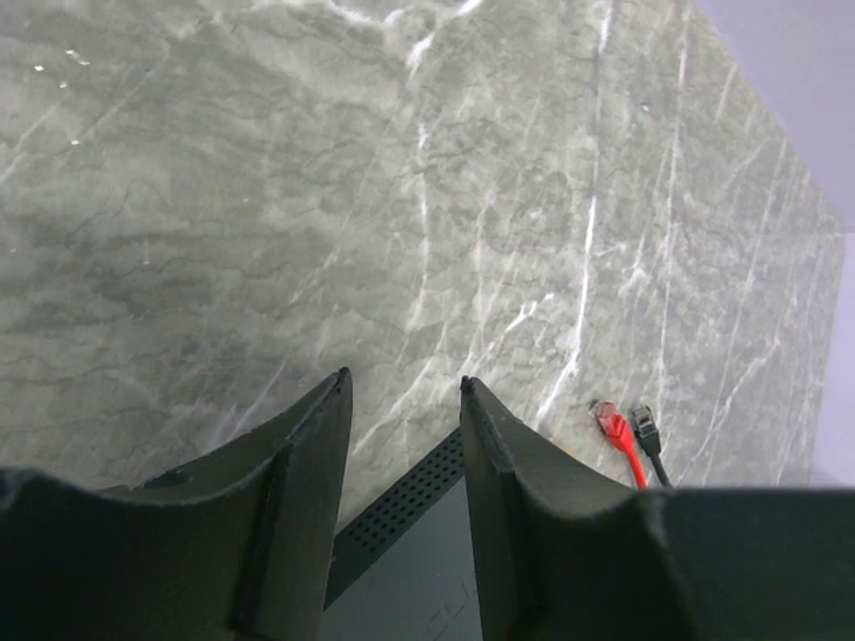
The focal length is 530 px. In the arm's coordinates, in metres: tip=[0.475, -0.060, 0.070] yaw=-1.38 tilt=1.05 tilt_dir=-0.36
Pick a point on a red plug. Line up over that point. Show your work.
Red plug: pixel (612, 423)
Spot straight below the gripper: (310, 366)
Offset right in the picture ≈ 0.198 m
Offset up in the picture ≈ -0.049 m
Picture right, in the arm's axes = (cos(yaw), sin(yaw)) = (cos(-1.38), sin(-1.38)) = (0.190, -0.982)
Picture up, in the arm's axes = (-sin(yaw), cos(yaw)) = (0.982, 0.190)
Move = offset right × picture right + offset up × picture up = 0.198 × (0.190, -0.982) + (-0.049) × (0.982, 0.190) = (-0.010, -0.204) m
Target = tip + move = (0.475, -0.060) + (-0.010, -0.204) = (0.465, -0.264) m
Distance to move = √((-0.010)² + (-0.204)²) = 0.204 m
Lined up before moving (within 0.02 m)? 0.204 ≥ 0.02, so no
